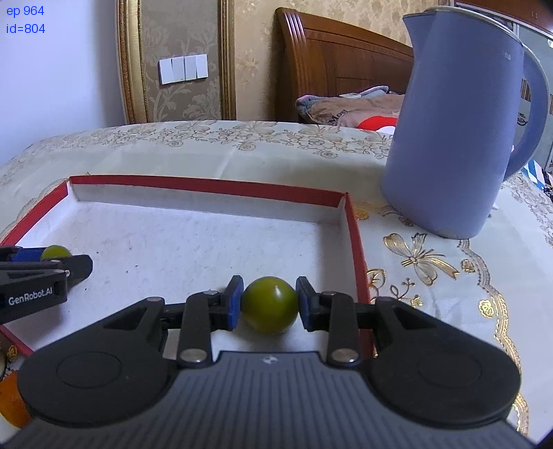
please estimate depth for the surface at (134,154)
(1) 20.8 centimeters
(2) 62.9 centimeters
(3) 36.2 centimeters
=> 3
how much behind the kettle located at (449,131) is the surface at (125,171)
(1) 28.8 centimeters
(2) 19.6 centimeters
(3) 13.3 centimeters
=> 3
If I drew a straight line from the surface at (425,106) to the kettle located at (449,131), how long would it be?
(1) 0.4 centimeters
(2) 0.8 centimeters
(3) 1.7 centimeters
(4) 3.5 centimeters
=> 4
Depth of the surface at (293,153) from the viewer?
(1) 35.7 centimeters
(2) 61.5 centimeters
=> 1
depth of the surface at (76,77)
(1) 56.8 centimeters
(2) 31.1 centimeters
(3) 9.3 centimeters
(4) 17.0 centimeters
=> 1
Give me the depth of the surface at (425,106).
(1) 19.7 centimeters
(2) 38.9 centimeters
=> 1
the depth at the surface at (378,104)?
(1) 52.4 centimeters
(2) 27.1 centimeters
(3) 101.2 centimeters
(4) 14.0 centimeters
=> 3
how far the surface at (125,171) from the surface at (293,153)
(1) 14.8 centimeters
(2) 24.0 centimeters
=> 2
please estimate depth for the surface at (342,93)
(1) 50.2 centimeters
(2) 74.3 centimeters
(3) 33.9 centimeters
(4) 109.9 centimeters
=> 4
